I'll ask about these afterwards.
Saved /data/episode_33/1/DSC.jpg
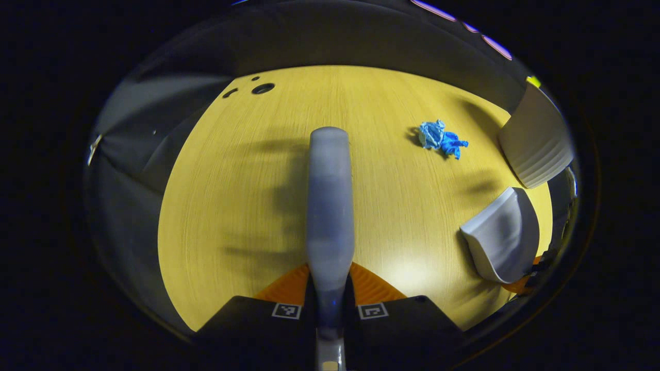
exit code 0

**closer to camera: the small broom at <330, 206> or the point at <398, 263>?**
The small broom at <330, 206>.

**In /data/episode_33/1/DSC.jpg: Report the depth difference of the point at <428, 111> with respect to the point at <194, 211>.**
72 millimeters.

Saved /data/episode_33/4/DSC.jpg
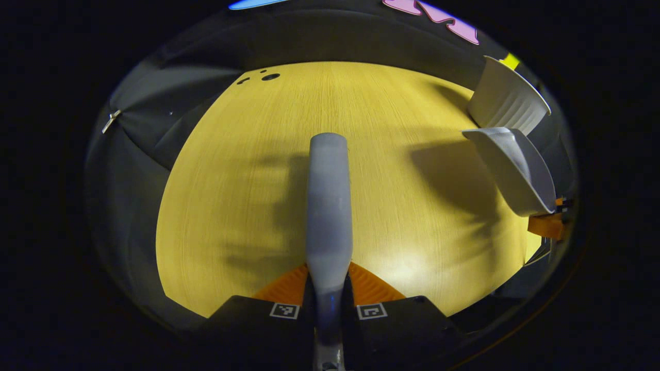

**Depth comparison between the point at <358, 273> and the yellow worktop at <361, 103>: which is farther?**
The yellow worktop at <361, 103>.

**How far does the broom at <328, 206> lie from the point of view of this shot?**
118 millimeters.

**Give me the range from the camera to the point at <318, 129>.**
232 millimeters.

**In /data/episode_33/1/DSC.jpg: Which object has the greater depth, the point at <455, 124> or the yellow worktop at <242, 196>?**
The point at <455, 124>.

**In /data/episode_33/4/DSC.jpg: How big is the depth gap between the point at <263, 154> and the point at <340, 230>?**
104 millimeters.

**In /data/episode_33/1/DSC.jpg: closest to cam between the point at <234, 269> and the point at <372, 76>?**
The point at <234, 269>.

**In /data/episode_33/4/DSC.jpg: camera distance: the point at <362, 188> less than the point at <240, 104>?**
Yep.

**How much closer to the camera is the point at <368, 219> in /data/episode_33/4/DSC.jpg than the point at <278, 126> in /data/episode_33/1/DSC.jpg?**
48 millimeters.

